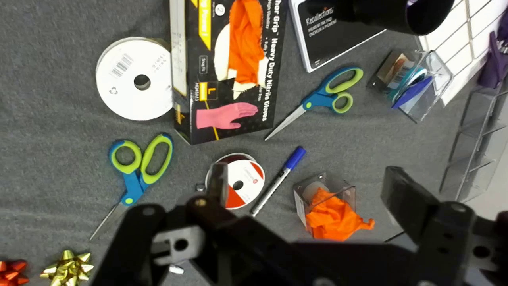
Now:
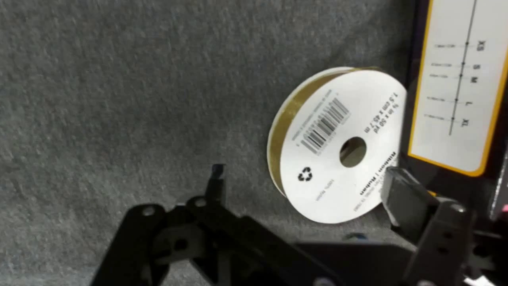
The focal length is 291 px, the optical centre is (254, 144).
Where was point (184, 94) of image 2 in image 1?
[42, 41]
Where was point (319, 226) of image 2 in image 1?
[134, 123]
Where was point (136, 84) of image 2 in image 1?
[13, 33]
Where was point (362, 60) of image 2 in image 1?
[150, 34]
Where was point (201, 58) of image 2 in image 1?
[50, 23]
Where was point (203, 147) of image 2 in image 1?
[56, 70]
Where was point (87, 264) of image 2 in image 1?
out of view
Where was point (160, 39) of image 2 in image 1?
[26, 11]
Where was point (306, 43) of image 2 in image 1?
[114, 22]
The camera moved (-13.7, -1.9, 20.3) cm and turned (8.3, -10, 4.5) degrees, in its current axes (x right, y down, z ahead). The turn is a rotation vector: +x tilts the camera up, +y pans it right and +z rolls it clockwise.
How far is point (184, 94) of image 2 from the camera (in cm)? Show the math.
In image 1: (42, 41)
Lens distortion: small
With the camera's turn undone = (42, 41) rotated by (-8.3, 10, -4.5) degrees = (112, 107)
Disparity in x = 112 - 184 = -72 px
Pixels from centre = 112 - 254 = -142 px
Depth = (focal length * move right - pixels from centre * move ahead) / disparity = (291 * (-13.7) - (-142) * 20.3) / (-72) = (-3986.7 - (-2882.6)) / (-72) = -1104.1 / (-72) = 15.3 cm
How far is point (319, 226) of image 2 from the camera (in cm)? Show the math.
In image 1: (134, 123)
Lens distortion: small
With the camera's turn undone = (134, 123) rotated by (-8.3, 10, -4.5) degrees = (190, 172)
Disparity in x = 190 - 319 = -129 px
Pixels from centre = 190 - 254 = -64 px
Depth = (focal length * move right - pixels from centre * move ahead) / disparity = (291 * (-13.7) - (-64) * 20.3) / (-129) = (-3986.7 - (-1299.2)) / (-129) = -2687.5 / (-129) = 20.8 cm
